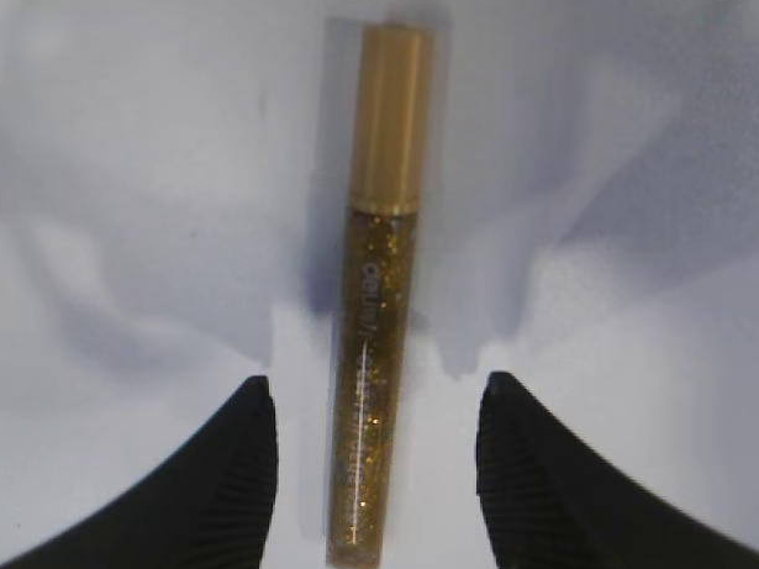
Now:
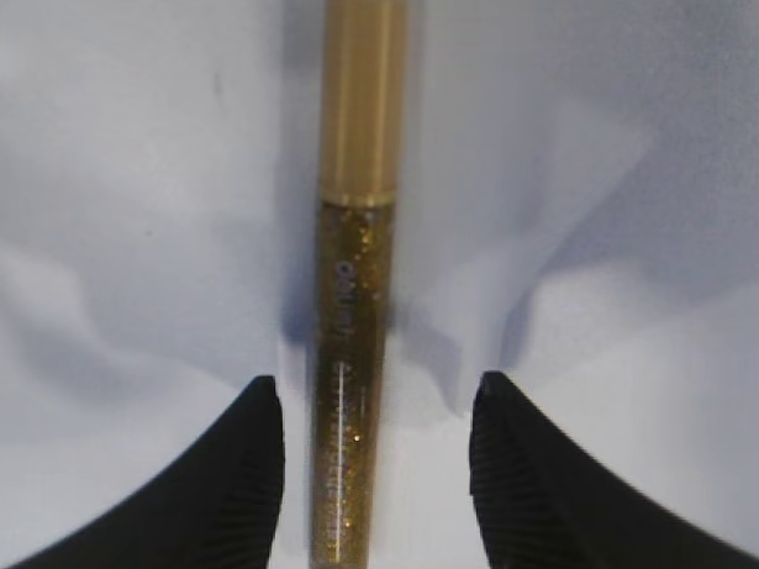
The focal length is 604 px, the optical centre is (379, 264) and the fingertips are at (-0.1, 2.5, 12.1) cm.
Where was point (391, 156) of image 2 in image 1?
[416, 170]
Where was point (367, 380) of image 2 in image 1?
[387, 374]
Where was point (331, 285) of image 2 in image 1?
[358, 284]
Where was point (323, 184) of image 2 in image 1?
[354, 194]
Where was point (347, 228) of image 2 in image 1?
[374, 234]
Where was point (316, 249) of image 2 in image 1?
[345, 250]
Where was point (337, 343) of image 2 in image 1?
[362, 338]
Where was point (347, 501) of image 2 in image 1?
[365, 486]
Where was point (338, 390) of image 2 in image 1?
[361, 381]
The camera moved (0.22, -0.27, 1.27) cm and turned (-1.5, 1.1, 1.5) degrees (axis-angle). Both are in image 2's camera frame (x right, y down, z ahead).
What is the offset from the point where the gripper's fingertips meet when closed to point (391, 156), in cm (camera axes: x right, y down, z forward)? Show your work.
Match in image 1: (416, 170)
Lens distortion: small, but there's too little parallax to triangulate reliably
Depth ≈ 10.3 cm
Right of the camera = (x − centre x) × depth / focal length = (391 − 379) × 10.3 / 604 = 0.2 cm
Down from the camera = (y − centre y) × depth / focal length = (156 − 264) × 10.3 / 604 = -1.8 cm
From the fingertips = (right, down, depth) − fingertips = (0.2, -1.8, 10.3) − (-0.1, 2.5, 12.1) = (0.3, -4.3, -1.8) cm
Would the fingertips close on that exact spot? no
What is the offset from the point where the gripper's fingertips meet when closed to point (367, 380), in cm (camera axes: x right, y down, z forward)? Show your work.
Match in image 1: (387, 374)
Lens distortion: small
Corrected for the turn = (387, 374) rotated by (1.5, -1.1, -1.5) degrees = (378, 358)
Shift in y = 358 − 380 = -22 px
Pixels from centre = 358 − 264 = 94 px
Depth = (focal length × move down − pixels from centre × move ahead) / shift = (604 × (-0.27) − 94 × 1.27) / (-22) = (-163.08 − 119.38) / (-22) = -282.46 / (-22) = 12.8 cm
Right of the camera = (x − centre x) × depth / focal length = (367 − 379) × 12.8 / 604 = -0.3 cm
Down from the camera = (y − centre y) × depth / focal length = (380 − 264) × 12.8 / 604 = 2.5 cm
From the fingertips = (right, down, depth) − fingertips = (-0.3, 2.5, 12.8) − (-0.1, 2.5, 12.1) = (-0.2, 0.0, 0.7) cm
Would the fingertips close on that exact spot? maybe
